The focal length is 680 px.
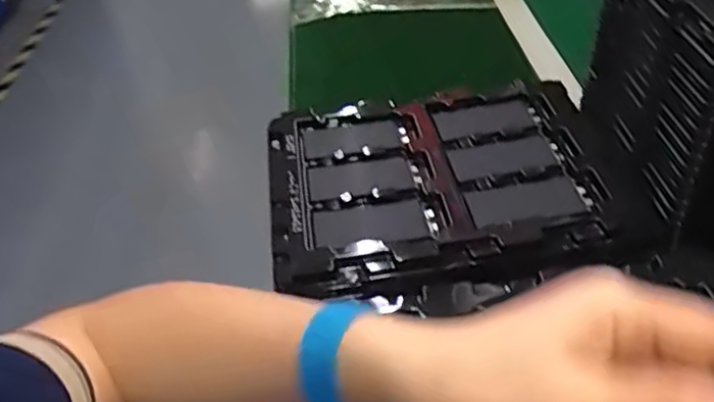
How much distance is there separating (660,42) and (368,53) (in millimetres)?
583

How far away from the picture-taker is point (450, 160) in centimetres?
58.0

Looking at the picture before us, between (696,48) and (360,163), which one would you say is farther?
(360,163)

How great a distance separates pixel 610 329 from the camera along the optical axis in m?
0.252

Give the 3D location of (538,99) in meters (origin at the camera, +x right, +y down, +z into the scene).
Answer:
(0.165, -0.092, 0.621)

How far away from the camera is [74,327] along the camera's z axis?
0.372m

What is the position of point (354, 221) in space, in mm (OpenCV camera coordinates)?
(-2, 16, 522)

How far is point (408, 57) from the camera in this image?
3.449 ft

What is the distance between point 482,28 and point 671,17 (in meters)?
0.517

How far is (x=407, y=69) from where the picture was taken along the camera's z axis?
3.547 feet

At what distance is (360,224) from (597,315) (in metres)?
0.276

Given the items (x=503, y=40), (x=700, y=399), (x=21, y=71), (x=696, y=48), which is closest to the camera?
(x=700, y=399)

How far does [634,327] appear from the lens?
0.250m

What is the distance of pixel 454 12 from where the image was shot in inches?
39.91

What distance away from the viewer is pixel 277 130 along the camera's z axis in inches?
24.38

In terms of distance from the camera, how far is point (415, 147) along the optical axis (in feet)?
1.931

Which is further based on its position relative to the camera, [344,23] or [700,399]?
[344,23]

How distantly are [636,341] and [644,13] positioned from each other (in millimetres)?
388

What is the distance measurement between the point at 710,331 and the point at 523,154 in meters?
0.332

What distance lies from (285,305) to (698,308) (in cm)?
19.1

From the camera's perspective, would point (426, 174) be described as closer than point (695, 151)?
No

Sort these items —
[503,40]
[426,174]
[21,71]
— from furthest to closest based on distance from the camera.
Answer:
[21,71] > [503,40] > [426,174]

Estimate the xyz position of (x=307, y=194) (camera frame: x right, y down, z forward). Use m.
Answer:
(-0.040, -0.005, 0.548)
